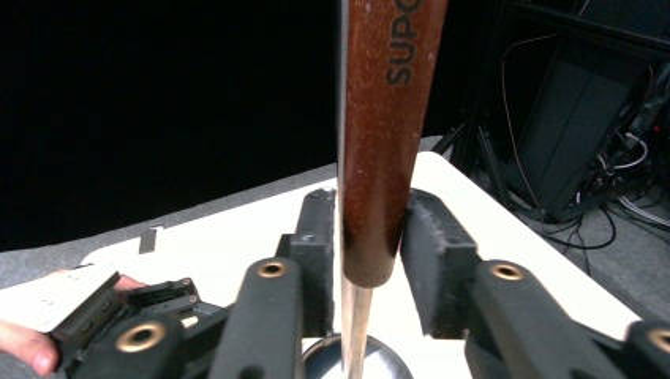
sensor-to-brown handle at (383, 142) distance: 7.4 centimetres
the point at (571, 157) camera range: 114.6 centimetres
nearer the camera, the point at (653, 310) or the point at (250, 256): The point at (250, 256)
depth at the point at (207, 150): 98.3 centimetres
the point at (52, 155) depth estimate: 79.7 centimetres
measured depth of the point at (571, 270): 43.6 centimetres
